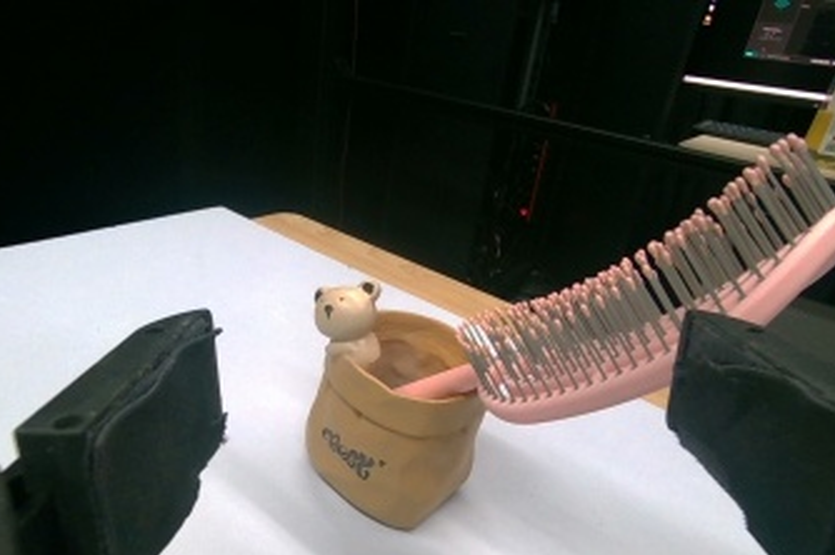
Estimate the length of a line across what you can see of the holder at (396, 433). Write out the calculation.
Physical size ≈ 10.2 cm
Edge pixels: (387, 524), (403, 312)
Size in the image = sqrt((403 - 387)^2 + (524 - 312)^2) = 213 px
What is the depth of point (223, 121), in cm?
130.7
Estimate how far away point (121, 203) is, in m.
1.20
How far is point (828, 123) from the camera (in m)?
0.99
